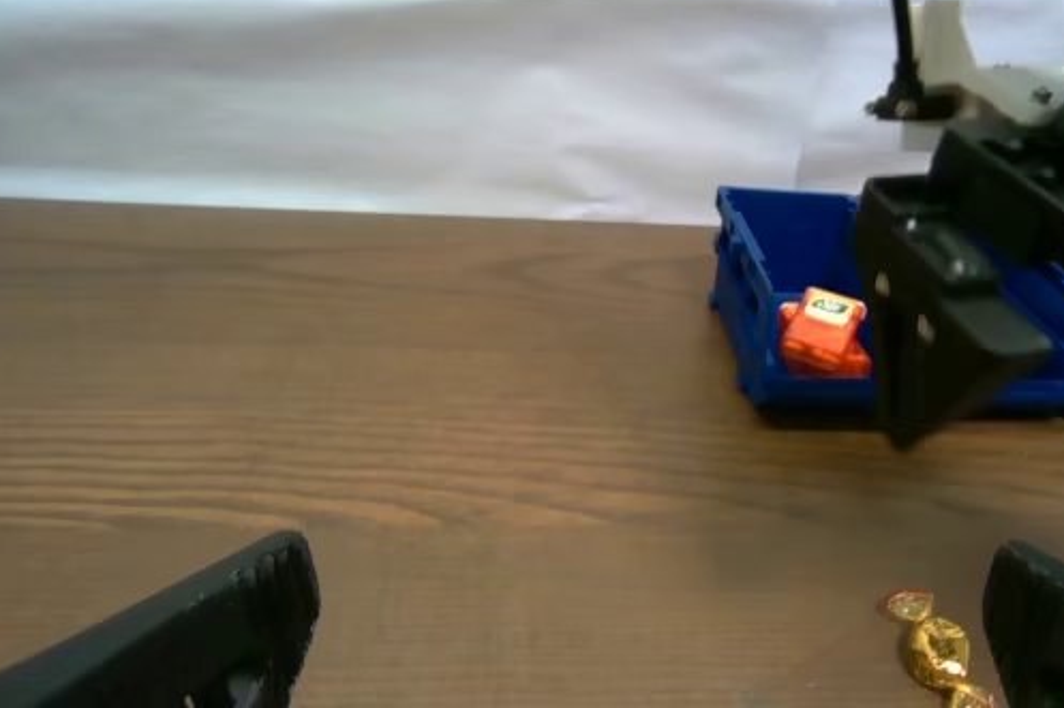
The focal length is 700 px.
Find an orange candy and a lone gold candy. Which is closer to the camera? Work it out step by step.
Orange candy: at (827, 332), depth ≈ 40.0 cm
Lone gold candy: at (932, 644), depth ≈ 27.2 cm
Compare the depths: 27.2 < 40.0
Answer: lone gold candy
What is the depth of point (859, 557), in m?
0.32
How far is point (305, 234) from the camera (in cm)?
56.0
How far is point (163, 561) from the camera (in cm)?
28.7
